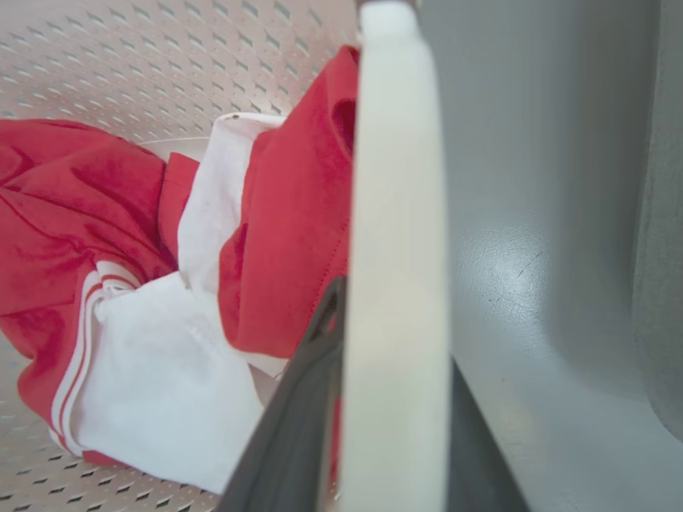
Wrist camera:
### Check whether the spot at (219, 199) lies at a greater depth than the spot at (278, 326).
yes

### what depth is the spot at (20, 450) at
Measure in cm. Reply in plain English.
The spot at (20, 450) is at a depth of 18.8cm.

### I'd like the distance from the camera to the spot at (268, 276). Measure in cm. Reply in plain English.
The camera sees the spot at (268, 276) at a depth of 13.1cm.

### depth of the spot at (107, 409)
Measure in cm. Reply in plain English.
Measured from the camera, the spot at (107, 409) is 17.2cm away.

